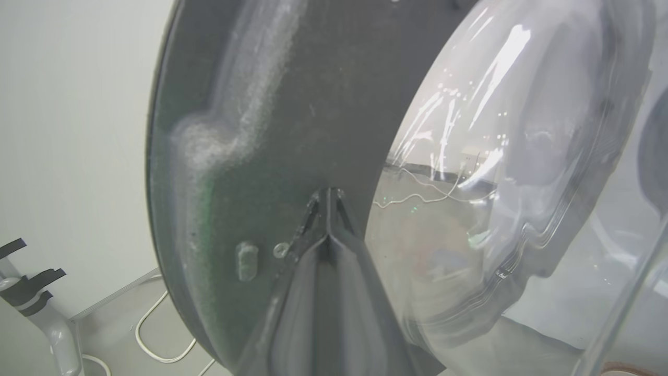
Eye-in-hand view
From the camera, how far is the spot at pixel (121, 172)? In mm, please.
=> 521 mm
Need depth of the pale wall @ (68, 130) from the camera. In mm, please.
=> 435 mm
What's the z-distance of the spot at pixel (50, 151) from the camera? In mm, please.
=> 427 mm
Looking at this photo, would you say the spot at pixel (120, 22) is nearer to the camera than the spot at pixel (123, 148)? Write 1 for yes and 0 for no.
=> 1
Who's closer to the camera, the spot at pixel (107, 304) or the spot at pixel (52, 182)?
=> the spot at pixel (52, 182)
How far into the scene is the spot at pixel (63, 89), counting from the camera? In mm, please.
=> 412 mm
